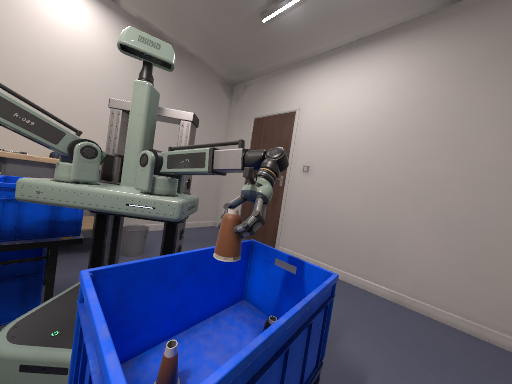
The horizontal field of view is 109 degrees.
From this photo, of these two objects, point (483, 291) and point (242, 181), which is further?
point (242, 181)

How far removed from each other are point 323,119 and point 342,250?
5.170 feet

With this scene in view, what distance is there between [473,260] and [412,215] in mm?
476

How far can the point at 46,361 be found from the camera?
0.557 meters

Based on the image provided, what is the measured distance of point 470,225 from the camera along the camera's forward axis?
1423 mm

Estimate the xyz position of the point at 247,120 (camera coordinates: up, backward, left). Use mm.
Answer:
(1240, -3147, 147)

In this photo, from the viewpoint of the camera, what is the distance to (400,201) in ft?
5.623

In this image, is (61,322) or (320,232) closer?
(61,322)

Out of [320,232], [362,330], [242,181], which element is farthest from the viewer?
[242,181]

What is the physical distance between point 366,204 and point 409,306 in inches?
37.45

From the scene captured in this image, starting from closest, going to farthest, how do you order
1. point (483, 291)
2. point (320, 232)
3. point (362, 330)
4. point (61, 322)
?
point (61, 322) → point (362, 330) → point (483, 291) → point (320, 232)

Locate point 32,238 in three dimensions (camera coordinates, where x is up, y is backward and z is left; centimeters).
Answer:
(-22.8, -88.9, 109.4)

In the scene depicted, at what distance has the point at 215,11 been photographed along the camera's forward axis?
6.521 feet

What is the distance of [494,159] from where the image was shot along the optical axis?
137.1 centimetres

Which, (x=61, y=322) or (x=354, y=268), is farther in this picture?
(x=354, y=268)

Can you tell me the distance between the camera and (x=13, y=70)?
1.628 meters

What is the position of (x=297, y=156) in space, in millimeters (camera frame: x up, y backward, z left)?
(481, -2461, -562)

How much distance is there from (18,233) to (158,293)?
0.896 m

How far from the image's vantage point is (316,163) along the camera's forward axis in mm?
2279

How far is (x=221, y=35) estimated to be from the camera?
2302 mm

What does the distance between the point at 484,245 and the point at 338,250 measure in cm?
107.0

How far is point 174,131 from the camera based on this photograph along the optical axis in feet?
8.990

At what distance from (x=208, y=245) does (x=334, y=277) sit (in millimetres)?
2095
